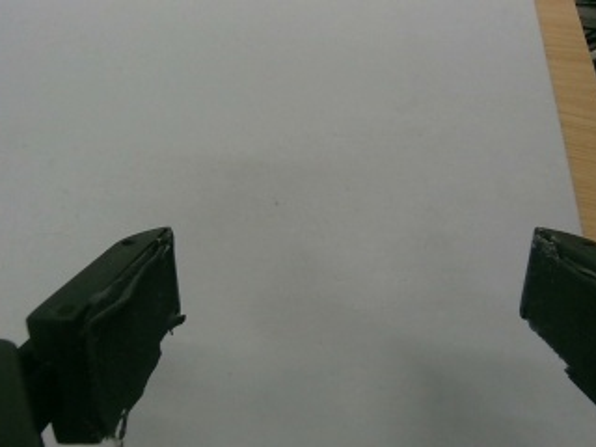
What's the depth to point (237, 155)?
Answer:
171 mm
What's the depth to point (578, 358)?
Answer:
76 mm
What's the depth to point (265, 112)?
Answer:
185 mm
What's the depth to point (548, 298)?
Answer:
83 mm
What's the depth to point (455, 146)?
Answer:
174 mm
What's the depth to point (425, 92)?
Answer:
192 mm
